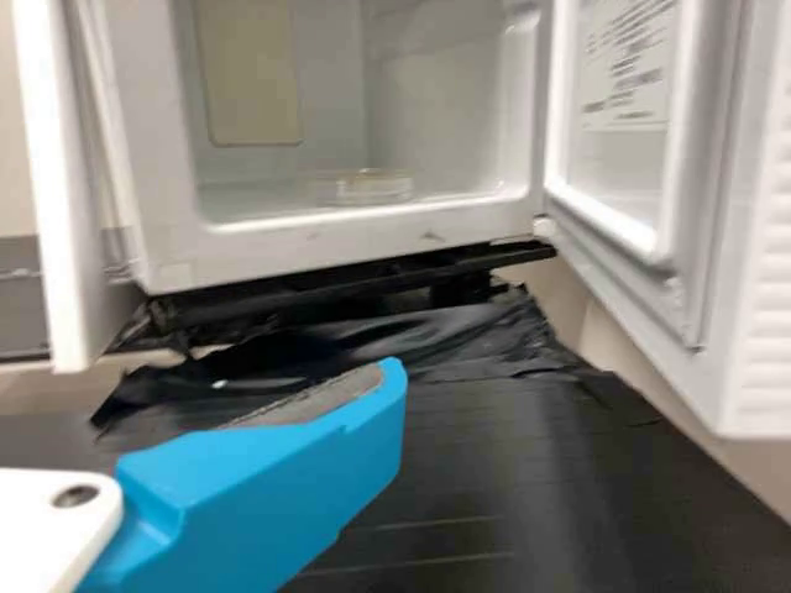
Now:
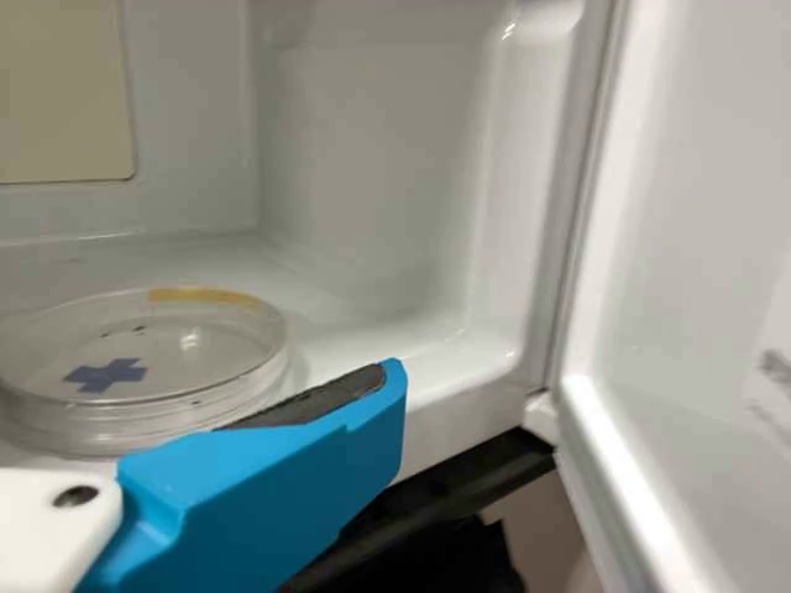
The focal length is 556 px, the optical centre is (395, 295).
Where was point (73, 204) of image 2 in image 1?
[273, 157]
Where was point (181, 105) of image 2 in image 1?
[328, 97]
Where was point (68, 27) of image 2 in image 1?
[274, 57]
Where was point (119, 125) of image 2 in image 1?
[297, 110]
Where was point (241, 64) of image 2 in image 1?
[360, 71]
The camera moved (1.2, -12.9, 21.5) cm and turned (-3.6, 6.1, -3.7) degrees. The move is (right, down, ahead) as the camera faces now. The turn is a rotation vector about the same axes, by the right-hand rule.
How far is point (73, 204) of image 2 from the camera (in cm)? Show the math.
Same point in image 1: (273, 157)
Lens distortion: small
With the camera's turn undone = (273, 157) rotated by (3.6, -6.1, 3.7) degrees = (217, 105)
Disparity in x = 217 - 73 = 144 px
Pixels from centre = 217 - 395 = -178 px
Depth = (focal length · move right - pixels from centre · move ahead) / disparity = (556 · 1.2 - (-178) · 21.5) / 144 = (667.2 - (-3827)) / 144 = 4494.2 / 144 = 31.2 cm
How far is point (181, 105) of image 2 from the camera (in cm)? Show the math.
Same point in image 1: (328, 97)
Lens distortion: small
With the camera's turn undone = (328, 97) rotated by (3.6, -6.1, 3.7) degrees = (279, 47)
Disparity in x = 279 - 181 = 98 px
Pixels from centre = 279 - 395 = -116 px
Depth = (focal length · move right - pixels from centre · move ahead) / disparity = (556 · 1.2 - (-116) · 21.5) / 98 = (667.2 - (-2494)) / 98 = 3161.2 / 98 = 32.3 cm
